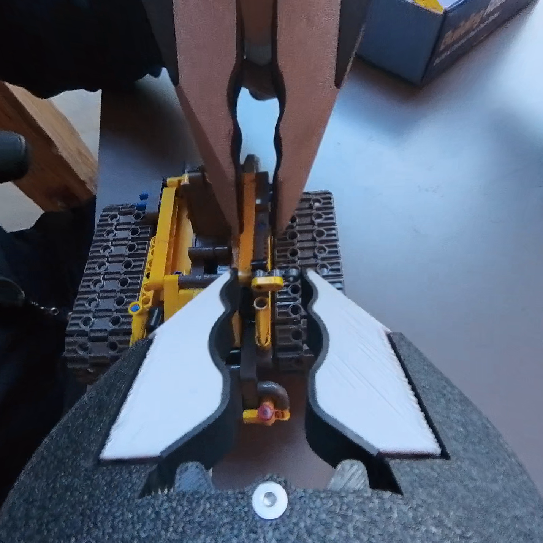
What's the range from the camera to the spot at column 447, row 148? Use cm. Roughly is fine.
28 cm
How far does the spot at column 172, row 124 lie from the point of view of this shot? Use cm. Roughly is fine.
32 cm
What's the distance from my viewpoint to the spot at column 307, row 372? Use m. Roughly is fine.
0.15 m
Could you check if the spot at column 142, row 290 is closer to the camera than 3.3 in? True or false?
false
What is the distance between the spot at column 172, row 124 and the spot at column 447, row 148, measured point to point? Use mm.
257 mm
